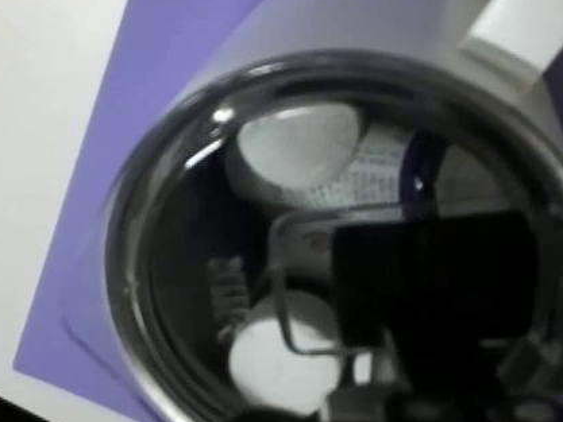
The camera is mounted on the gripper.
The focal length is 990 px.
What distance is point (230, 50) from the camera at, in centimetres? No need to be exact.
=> Approx. 19 centimetres.
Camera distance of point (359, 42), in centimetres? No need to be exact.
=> Approx. 16 centimetres.
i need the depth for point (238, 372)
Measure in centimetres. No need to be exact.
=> Approx. 19 centimetres.
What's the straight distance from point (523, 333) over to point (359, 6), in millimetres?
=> Approx. 67 millimetres.
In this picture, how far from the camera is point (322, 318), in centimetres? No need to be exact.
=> Approx. 18 centimetres.
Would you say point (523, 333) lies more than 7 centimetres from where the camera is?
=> Yes.
